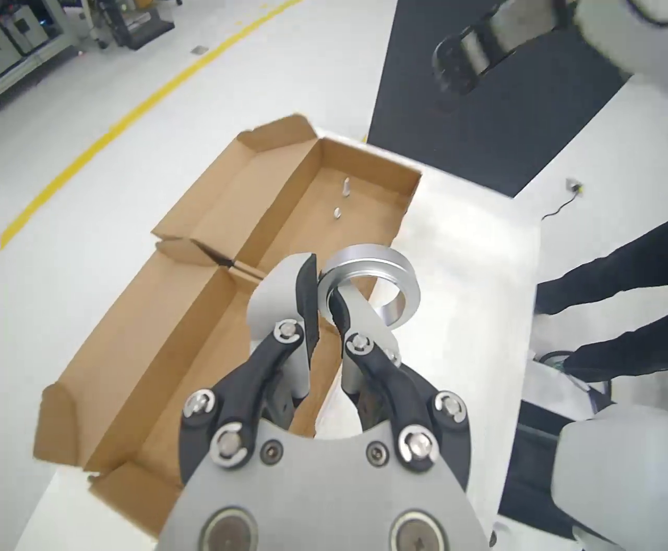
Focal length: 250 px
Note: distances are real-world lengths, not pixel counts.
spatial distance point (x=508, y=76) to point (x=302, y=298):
112.2 cm
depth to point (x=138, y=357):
34.4 cm
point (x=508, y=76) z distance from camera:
76.0 cm
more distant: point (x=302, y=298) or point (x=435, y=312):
Point (x=435, y=312)
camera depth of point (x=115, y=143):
146.9 cm
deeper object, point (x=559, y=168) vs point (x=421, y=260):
Point (x=559, y=168)
